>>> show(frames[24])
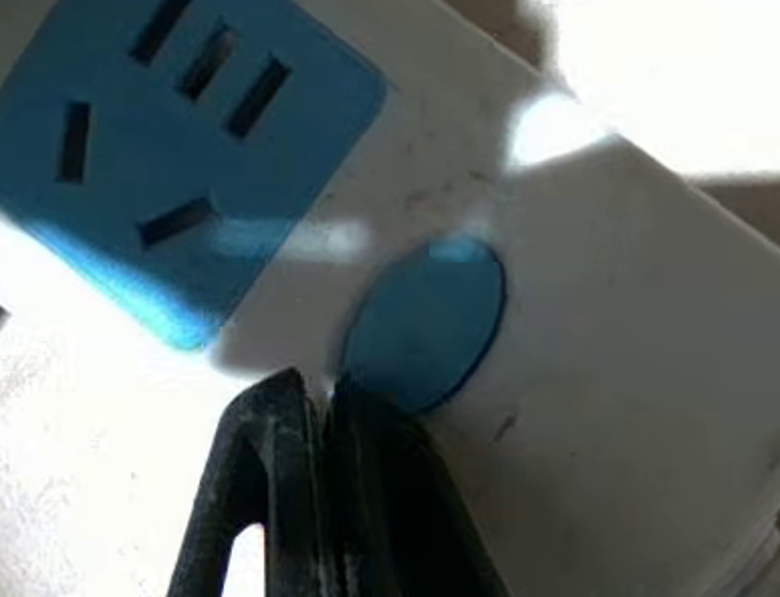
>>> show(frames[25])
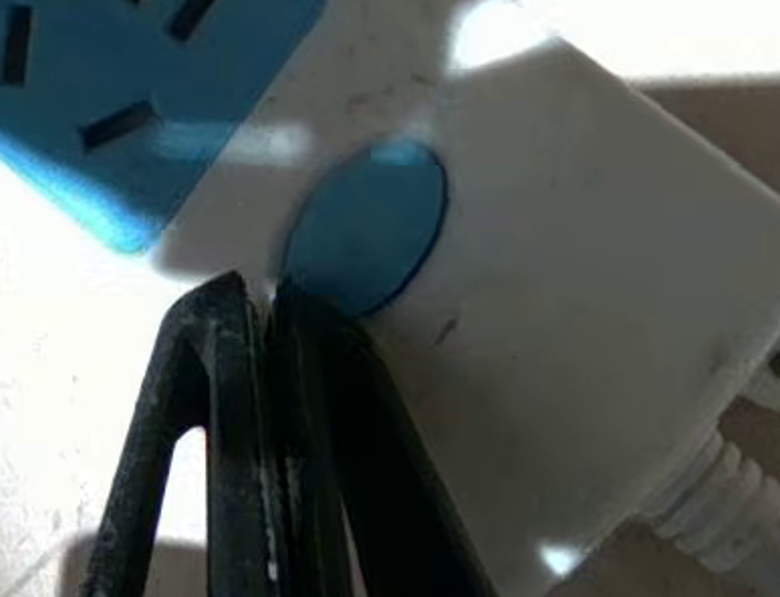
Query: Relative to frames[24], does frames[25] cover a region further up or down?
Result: down
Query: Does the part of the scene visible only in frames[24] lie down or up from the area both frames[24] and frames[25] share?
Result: up
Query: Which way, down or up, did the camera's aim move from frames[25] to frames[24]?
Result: up
